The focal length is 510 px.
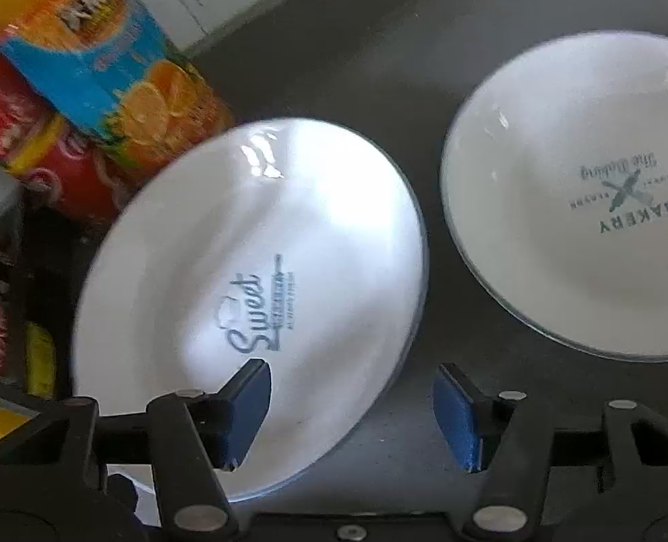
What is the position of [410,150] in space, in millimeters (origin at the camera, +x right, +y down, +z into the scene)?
(42, -67, 277)

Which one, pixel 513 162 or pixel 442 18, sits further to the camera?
pixel 442 18

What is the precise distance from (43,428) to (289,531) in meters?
0.051

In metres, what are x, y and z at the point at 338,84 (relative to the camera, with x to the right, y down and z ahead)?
(0.002, -0.125, 0.325)

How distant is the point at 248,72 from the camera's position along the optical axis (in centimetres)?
35.2

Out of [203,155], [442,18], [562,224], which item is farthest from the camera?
[442,18]

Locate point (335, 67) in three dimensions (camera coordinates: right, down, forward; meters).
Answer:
(0.001, -0.142, 0.336)

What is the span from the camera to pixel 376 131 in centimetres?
29.4

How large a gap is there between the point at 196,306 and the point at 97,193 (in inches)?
4.57

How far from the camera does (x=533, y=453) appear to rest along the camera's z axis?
0.072 metres

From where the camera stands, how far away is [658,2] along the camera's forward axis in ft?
0.835

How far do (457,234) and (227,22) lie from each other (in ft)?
0.808

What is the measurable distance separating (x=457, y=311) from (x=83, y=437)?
17.8cm

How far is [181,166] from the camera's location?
289 millimetres

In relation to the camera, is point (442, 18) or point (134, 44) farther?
point (442, 18)

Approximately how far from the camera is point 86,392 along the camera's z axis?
242 millimetres

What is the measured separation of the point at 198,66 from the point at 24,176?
14.5cm

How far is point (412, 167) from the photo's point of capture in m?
0.270

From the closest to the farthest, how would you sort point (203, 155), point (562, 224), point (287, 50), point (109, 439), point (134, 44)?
point (109, 439) → point (562, 224) → point (134, 44) → point (203, 155) → point (287, 50)

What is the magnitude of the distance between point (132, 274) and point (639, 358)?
26.2 cm

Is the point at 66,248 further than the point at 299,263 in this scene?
Yes

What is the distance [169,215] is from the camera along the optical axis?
0.291 meters

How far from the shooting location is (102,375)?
0.252 m
